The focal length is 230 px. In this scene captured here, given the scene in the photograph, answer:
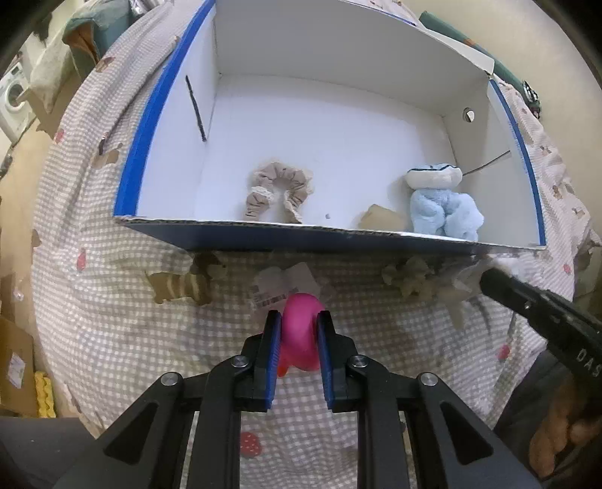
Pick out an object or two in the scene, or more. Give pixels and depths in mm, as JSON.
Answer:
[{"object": "pink plush ball", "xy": [301, 335], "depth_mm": 114}, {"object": "paper tag", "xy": [280, 288], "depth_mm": 176}, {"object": "checked bedspread", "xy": [113, 301], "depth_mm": 150}]

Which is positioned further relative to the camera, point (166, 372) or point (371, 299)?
point (371, 299)

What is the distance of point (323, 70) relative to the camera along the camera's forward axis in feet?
0.696

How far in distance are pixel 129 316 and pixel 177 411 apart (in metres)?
0.138

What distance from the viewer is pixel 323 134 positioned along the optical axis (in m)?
0.222

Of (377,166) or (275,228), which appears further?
(377,166)

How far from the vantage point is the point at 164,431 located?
0.138ft

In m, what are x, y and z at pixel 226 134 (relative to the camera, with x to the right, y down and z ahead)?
(-0.073, -0.123, 0.204)

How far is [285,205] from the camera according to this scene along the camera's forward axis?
194 millimetres

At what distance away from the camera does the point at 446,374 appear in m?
0.165

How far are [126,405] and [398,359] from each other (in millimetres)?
224

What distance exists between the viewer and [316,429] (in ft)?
0.445

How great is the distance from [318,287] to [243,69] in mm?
262

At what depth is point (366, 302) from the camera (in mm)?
189

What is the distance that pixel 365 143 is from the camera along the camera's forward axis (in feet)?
0.755

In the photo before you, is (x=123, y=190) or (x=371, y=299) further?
(x=371, y=299)

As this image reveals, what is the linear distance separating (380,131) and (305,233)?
0.222 m

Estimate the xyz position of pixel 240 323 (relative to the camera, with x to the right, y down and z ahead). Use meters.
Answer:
(-0.043, 0.051, 0.165)
